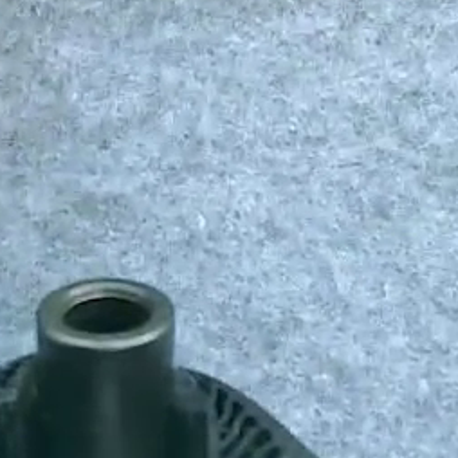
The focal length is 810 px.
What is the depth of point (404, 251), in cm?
18.8
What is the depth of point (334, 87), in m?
0.206
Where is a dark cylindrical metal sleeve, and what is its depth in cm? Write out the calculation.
Pixel: (103, 366)
Endpoints: (42, 413), (166, 417)
Size in the image = √((166 − 42)² + (417 − 413)²) = 124 px
True size ≈ 1.7 cm
Depth = focal length × true size / size in the image = 810 × 1.7 / 124 = 11.1 cm
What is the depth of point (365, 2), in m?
0.216
